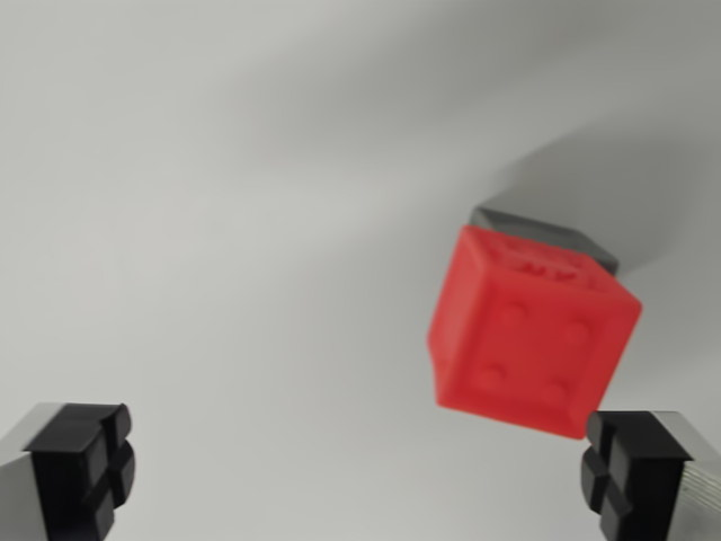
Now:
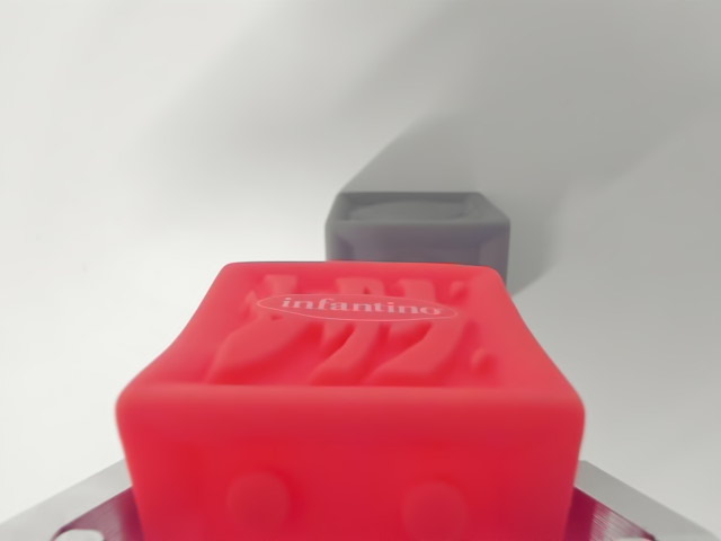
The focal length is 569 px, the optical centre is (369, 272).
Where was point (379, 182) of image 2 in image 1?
[509, 206]
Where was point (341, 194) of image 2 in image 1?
[480, 210]
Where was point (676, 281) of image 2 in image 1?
[697, 328]
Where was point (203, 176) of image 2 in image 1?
[382, 170]
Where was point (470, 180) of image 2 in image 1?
[575, 221]
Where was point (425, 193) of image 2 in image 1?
[541, 222]
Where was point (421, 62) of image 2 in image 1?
[568, 129]
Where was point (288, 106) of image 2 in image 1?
[462, 136]
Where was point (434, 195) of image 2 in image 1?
[548, 226]
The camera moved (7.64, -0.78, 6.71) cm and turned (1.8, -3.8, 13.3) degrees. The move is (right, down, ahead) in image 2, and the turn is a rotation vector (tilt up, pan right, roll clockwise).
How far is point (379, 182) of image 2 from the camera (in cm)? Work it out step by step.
Same point in image 1: (509, 206)
Lens distortion: small
Without the rotation = (509, 206) rotated by (-1.8, 3.8, -13.3) degrees = (531, 188)
Parallax in x = 531 - 379 = 152 px
Pixels from centre = 531 - 369 = 162 px
Depth = (focal length × move right - pixels from centre × move ahead) / parallax = (569 × 7.64 - 162 × 6.71) / 152 = (4347.16 - 1087.02) / 152 = 3260.14 / 152 = 21.4 cm
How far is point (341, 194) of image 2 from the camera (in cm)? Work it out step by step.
Same point in image 1: (480, 210)
Lens distortion: small
Without the rotation = (480, 210) rotated by (-1.8, 3.8, -13.3) degrees = (503, 199)
Parallax in x = 503 - 341 = 162 px
Pixels from centre = 503 - 369 = 134 px
Depth = (focal length × move right - pixels from centre × move ahead) / parallax = (569 × 7.64 - 134 × 6.71) / 162 = (4347.16 - 899.14) / 162 = 3448.02 / 162 = 21.3 cm
